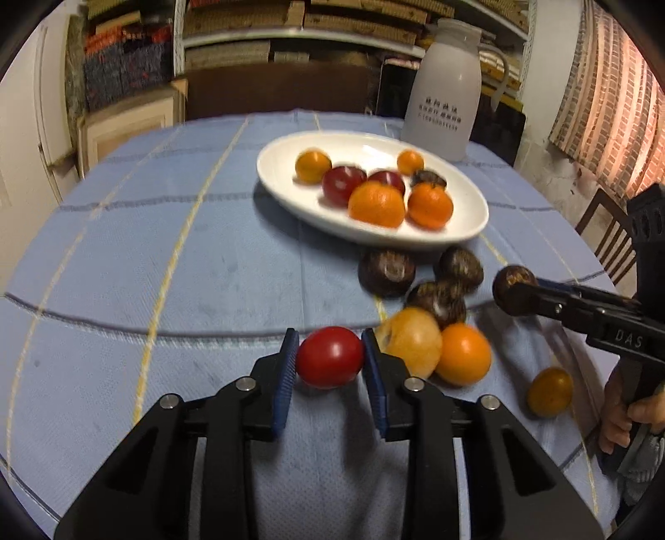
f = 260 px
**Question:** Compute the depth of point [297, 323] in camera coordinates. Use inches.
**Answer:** 6.3 in

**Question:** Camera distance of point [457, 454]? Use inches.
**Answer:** 3.9 in

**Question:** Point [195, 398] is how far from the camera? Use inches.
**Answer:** 4.5 in

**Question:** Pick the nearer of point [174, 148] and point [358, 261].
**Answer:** point [358, 261]

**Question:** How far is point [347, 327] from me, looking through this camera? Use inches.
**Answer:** 6.3 in

